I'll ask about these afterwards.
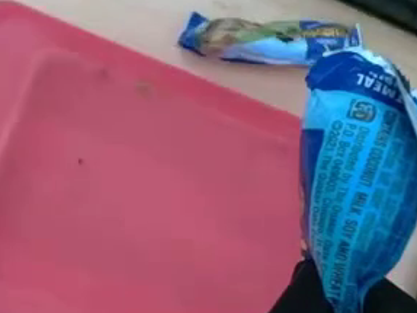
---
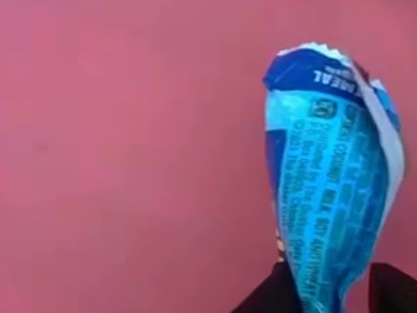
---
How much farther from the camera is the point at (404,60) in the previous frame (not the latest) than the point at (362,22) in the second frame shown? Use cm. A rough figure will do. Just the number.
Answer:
21
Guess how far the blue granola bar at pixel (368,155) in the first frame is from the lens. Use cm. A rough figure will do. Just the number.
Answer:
8
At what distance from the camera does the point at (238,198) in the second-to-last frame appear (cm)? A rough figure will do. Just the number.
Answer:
34
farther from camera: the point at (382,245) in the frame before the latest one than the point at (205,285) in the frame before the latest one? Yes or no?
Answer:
no
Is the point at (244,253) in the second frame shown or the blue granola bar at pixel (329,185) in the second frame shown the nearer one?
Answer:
blue granola bar at pixel (329,185) in the second frame shown
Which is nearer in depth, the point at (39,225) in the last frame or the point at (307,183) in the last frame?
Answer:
point at (307,183) in the last frame
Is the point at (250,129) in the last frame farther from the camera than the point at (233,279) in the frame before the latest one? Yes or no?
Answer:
no
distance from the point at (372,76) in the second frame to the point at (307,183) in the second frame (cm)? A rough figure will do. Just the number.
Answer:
6
